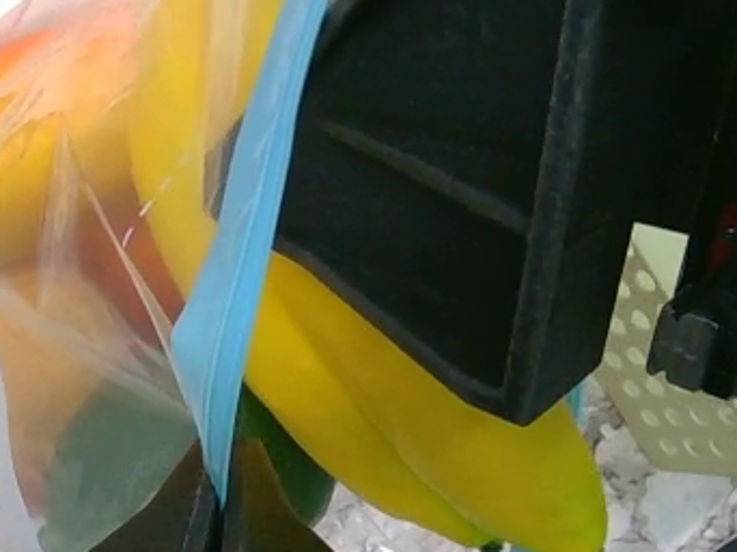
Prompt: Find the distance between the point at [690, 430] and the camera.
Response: About 34.4 centimeters.

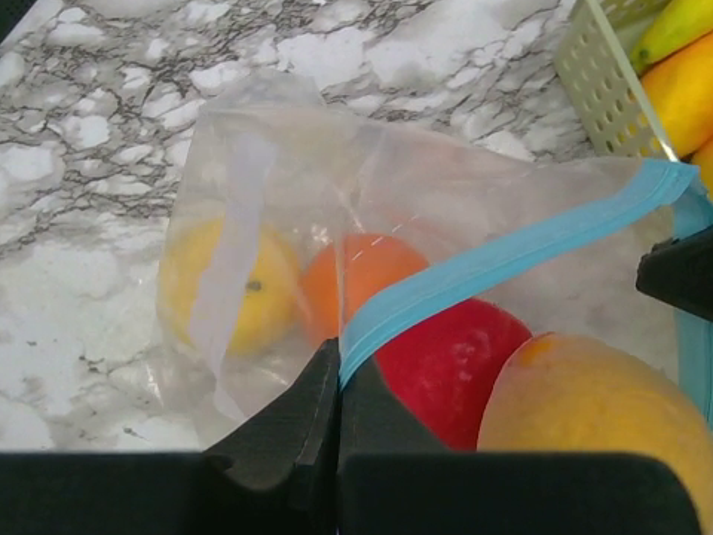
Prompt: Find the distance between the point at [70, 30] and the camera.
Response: About 39.1 centimeters.

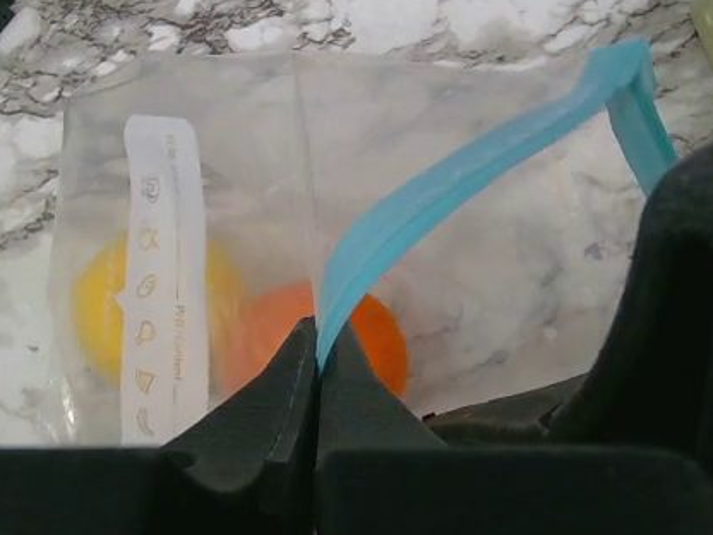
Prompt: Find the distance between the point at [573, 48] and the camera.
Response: About 33.7 centimeters.

